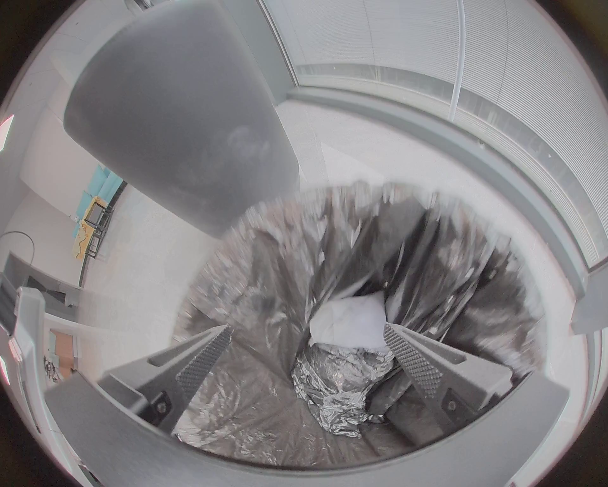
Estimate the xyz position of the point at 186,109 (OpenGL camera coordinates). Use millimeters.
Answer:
(-137, 157, -132)

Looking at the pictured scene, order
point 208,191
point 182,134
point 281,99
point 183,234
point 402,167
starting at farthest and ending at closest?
point 281,99 > point 183,234 > point 402,167 > point 208,191 > point 182,134

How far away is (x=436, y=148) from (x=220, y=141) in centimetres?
51.7

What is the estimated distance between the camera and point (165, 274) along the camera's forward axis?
0.478 m

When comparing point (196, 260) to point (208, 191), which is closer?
point (208, 191)

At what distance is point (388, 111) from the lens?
1.261ft

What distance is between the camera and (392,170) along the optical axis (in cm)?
35.3

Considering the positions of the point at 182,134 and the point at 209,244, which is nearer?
the point at 182,134

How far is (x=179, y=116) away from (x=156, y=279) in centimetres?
61.6

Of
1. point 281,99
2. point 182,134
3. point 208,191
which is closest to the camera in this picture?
point 182,134

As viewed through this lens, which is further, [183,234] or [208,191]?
[183,234]

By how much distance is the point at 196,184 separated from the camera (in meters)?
0.211

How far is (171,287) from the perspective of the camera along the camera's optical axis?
443 mm

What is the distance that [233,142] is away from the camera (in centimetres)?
19.9

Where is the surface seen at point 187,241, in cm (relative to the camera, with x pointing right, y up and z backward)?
(-39.3, 0.9, -49.0)

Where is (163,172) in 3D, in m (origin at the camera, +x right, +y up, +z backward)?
(-0.192, 0.099, -0.172)

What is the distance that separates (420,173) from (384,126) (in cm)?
22.4

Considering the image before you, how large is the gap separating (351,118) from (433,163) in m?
0.326

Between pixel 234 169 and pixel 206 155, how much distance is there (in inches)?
1.91

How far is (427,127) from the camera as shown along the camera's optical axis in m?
0.319

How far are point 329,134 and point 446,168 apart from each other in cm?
36.3

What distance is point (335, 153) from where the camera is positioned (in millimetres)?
432

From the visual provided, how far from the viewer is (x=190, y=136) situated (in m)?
0.155
